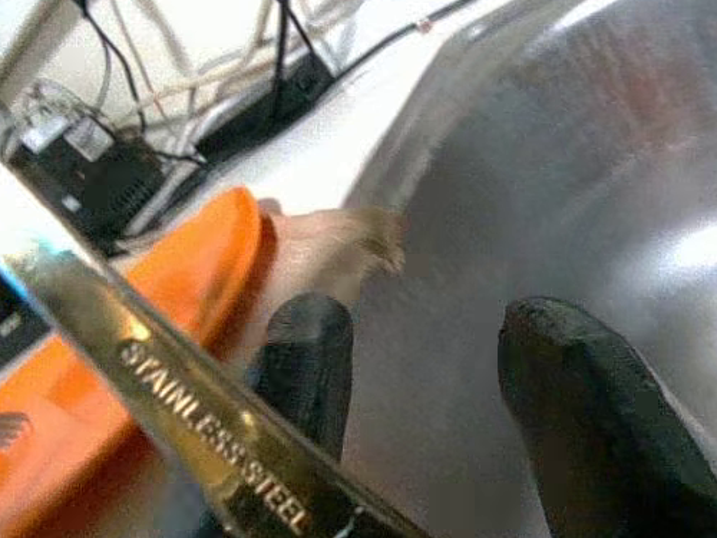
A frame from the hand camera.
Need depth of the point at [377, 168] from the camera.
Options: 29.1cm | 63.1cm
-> 29.1cm
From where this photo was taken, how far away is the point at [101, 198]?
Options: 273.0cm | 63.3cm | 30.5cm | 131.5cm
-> 63.3cm
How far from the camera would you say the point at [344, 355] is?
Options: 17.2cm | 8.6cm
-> 8.6cm
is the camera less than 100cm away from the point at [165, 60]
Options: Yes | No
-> Yes
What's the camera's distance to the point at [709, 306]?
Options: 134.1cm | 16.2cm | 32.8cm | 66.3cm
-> 32.8cm
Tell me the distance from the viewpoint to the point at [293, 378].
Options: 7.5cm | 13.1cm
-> 7.5cm
